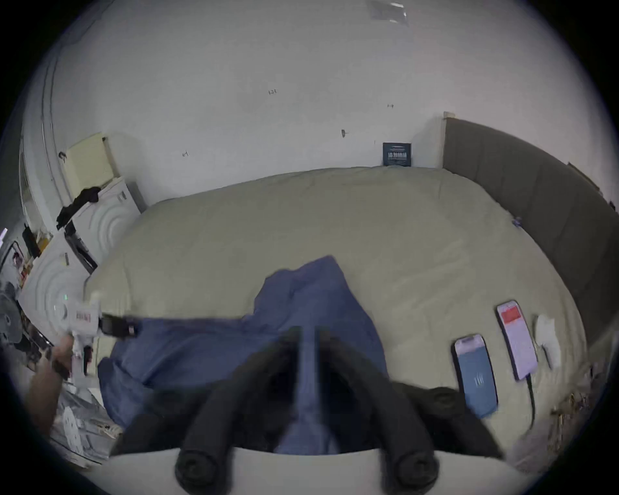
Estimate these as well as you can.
Question: What's the distance from my viewpoint to the point at (x=214, y=134)?
1. 63.8 in
2. 33.4 in
3. 17.5 in
Answer: 2

Question: How much is the distance from the point at (x=419, y=270) to the point at (x=214, y=134)?
1. 45.9 in
2. 92.5 in
Answer: 1

Question: The point at (x=414, y=128) is how far from the camera?
1. 8.4 in
2. 13.0 in
3. 30.7 in
4. 20.0 in
Answer: 3

Question: How far away does the point at (x=147, y=250) sit from the point where this was shot?
1. 10.4 in
2. 22.1 in
Answer: 2

